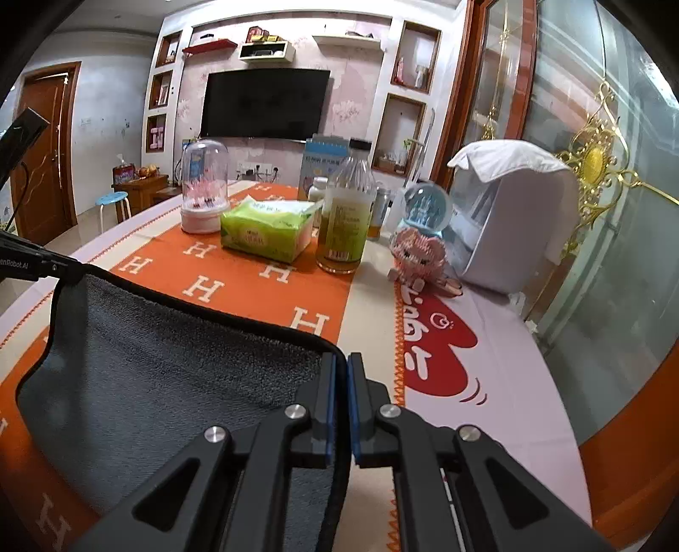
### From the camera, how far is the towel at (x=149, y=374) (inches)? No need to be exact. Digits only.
6

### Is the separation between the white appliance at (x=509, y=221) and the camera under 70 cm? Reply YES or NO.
YES

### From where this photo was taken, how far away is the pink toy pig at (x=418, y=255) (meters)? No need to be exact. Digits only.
0.39

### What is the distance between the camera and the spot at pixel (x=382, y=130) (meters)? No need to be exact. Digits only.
1.69

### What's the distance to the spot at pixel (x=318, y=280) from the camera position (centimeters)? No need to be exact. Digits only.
38

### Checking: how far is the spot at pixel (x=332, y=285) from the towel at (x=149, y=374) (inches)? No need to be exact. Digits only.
11

